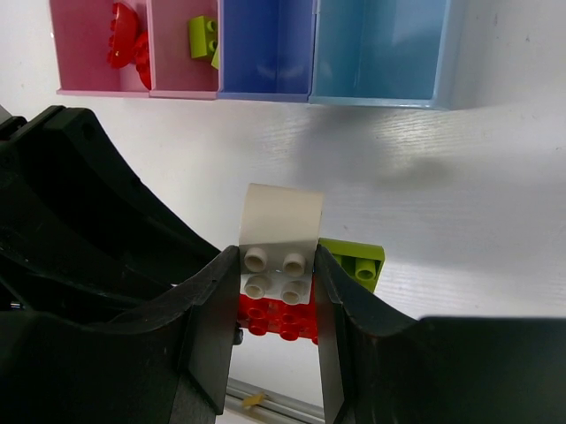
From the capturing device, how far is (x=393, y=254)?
28.3 cm

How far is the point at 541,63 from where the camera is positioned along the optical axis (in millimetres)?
208

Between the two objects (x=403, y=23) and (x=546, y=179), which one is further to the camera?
(x=403, y=23)

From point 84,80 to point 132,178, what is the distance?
0.281 meters

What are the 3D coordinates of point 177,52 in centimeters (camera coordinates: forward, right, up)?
(29.7, -9.8, 13.5)

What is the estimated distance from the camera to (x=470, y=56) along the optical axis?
22.7cm

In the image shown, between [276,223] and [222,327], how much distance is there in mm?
45

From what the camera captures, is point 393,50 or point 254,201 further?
point 393,50

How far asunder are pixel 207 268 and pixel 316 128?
207mm

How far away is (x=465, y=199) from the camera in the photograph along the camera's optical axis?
0.246 meters

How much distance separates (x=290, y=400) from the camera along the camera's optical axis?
0.380 meters

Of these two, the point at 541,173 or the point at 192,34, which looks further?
the point at 192,34

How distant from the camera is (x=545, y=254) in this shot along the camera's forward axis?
0.748 feet

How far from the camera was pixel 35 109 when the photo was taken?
1.741 feet

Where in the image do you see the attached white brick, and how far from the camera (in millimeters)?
[280, 221], 135 millimeters

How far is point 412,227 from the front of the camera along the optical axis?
27.0 centimetres

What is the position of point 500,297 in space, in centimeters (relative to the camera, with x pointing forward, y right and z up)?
(24.8, 15.1, -6.3)

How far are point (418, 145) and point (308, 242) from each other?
0.525 feet
